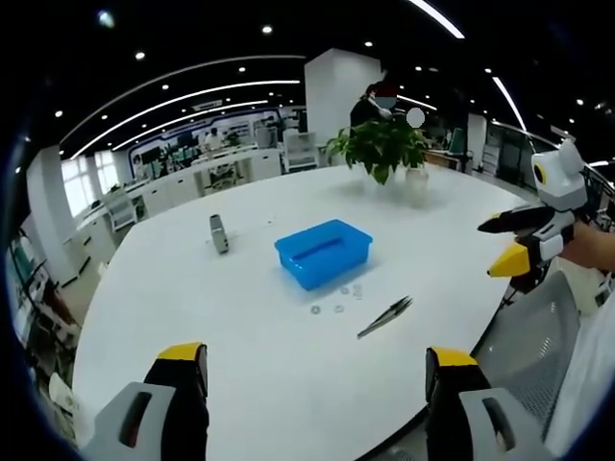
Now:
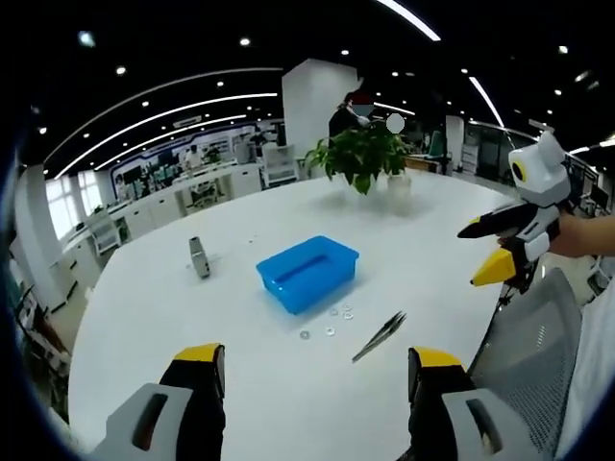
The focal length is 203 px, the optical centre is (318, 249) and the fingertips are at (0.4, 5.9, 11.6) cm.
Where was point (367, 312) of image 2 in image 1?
[376, 294]
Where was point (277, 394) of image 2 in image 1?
[284, 364]
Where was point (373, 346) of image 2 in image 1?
[378, 325]
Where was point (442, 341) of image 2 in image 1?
[446, 330]
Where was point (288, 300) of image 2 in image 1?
[303, 276]
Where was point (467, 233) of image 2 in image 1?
[486, 228]
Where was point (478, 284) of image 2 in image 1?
[494, 275]
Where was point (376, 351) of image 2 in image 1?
[381, 331]
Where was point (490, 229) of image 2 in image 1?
[508, 226]
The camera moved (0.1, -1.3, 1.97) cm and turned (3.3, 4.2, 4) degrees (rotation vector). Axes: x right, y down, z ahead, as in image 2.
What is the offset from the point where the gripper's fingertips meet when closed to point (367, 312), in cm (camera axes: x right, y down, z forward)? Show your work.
In image 1: (376, 294)
Lens distortion: too large to triangulate
Depth ≈ 32.0 cm
Right of the camera ≈ 8.2 cm
Down from the camera ≈ 10.6 cm
Offset = (right, down, depth) − fingertips = (8.2, 10.6, 32.0) − (0.4, 5.9, 11.6) = (7.8, 4.7, 20.4) cm
Between the fingers? no
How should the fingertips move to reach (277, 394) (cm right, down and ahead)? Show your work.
In image 1: (284, 364)
Lens distortion: too large to triangulate
Depth ≈ 20.7 cm
Right of the camera ≈ -5.3 cm
Down from the camera ≈ 18.5 cm
Offset = (right, down, depth) − fingertips = (-5.3, 18.5, 20.7) − (0.4, 5.9, 11.6) = (-5.7, 12.6, 9.1) cm
Between the fingers? no
